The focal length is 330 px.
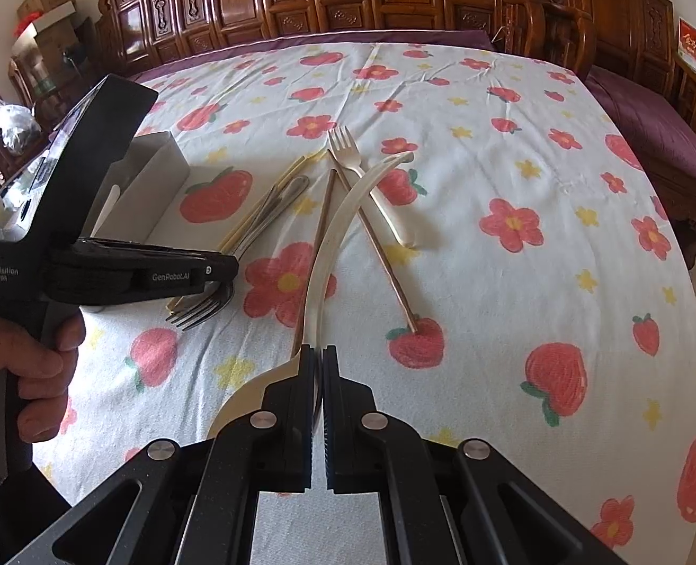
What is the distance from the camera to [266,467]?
68 millimetres

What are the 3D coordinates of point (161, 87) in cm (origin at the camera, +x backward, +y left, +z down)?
(-57.4, 42.8, -46.5)

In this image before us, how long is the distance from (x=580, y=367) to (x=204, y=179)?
1.235ft

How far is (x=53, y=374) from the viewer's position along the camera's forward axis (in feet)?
0.344

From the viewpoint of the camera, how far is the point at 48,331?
10.3 centimetres

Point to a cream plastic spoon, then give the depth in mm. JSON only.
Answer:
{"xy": [341, 226], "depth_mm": 181}

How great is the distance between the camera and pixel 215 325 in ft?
0.706

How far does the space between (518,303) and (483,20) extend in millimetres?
1180

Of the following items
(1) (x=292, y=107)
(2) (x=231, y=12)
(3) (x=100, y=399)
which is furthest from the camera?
(2) (x=231, y=12)

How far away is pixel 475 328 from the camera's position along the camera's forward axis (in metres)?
0.194

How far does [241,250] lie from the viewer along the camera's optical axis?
250 millimetres

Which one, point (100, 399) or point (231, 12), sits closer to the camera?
point (100, 399)

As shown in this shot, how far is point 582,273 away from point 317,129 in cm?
30.0

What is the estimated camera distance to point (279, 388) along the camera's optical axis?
9.7cm

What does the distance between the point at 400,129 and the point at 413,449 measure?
1.062 ft

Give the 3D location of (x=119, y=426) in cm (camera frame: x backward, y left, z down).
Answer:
(-17.5, 16.1, 10.6)

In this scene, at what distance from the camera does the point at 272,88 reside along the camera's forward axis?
428mm

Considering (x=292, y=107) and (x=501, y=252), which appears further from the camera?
(x=292, y=107)
